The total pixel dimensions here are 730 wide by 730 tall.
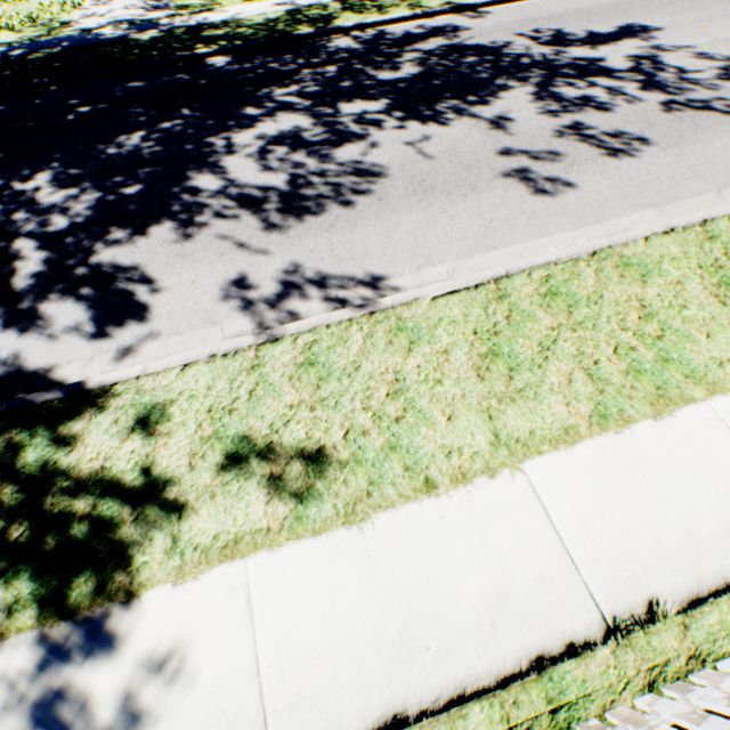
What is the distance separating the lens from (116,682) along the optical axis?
2350 mm

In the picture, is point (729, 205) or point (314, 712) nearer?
point (314, 712)

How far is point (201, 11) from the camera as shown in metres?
10.3

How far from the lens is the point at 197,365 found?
144 inches

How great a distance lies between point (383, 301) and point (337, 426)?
4.97 feet

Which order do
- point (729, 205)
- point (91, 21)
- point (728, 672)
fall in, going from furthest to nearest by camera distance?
1. point (91, 21)
2. point (729, 205)
3. point (728, 672)

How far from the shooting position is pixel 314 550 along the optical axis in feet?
8.86

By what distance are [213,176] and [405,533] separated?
19.2 feet

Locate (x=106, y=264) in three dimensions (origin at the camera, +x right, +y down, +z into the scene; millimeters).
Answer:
(-3368, -1316, 4758)

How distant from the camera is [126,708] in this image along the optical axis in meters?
2.28

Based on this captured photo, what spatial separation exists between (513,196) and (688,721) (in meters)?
5.23

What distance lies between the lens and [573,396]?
3244 millimetres

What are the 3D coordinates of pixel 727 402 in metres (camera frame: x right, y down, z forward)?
(3.11, 0.32, 3.14)

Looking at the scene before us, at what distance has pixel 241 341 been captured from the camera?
3.80 metres

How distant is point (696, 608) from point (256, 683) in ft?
9.46

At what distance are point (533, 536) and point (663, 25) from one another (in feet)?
37.9

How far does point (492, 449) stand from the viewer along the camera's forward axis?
9.92 ft

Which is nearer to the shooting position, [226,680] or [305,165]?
[226,680]

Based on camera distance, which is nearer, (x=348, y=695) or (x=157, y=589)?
(x=348, y=695)

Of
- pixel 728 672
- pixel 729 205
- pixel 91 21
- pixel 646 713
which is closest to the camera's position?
pixel 646 713

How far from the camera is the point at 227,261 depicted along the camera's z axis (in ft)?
15.3

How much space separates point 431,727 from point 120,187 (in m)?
7.42

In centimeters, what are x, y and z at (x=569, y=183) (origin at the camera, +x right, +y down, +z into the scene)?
(288, -256, 514)
